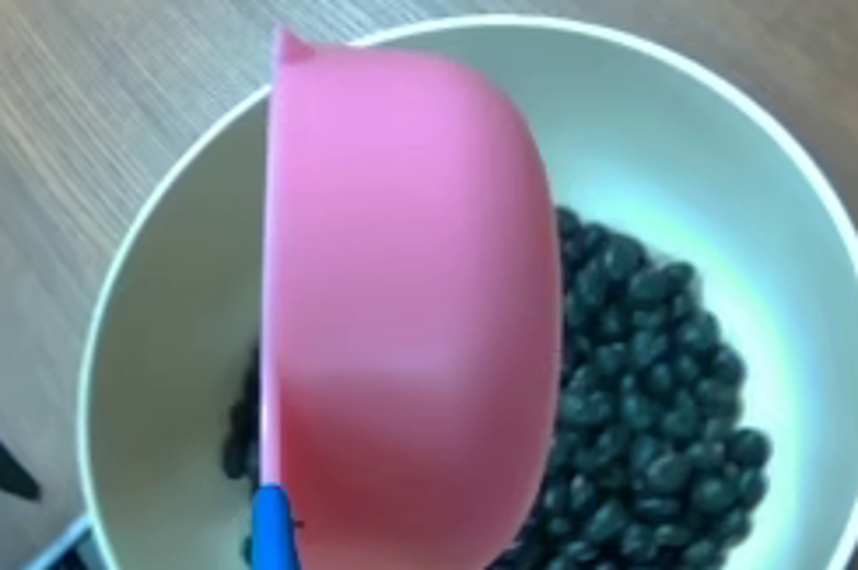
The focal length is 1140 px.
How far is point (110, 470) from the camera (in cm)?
25.8
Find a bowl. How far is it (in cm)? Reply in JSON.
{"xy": [677, 166], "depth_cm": 26.3}
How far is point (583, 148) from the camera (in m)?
0.279
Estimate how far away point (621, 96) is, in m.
0.259
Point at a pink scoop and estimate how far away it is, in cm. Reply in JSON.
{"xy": [411, 295], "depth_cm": 12.6}
